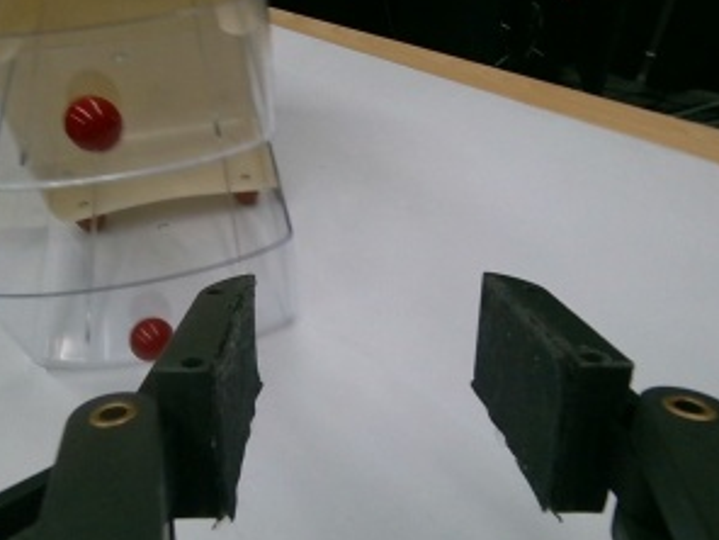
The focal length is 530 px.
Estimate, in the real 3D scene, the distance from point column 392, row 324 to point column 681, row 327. around 132 mm
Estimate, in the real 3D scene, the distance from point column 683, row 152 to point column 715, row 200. around 58 mm
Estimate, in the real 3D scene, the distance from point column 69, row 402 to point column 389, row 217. around 191 mm
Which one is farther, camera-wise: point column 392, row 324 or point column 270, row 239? point column 270, row 239
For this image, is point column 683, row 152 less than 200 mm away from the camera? nope
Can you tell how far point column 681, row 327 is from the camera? around 250 mm
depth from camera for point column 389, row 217 around 312 mm
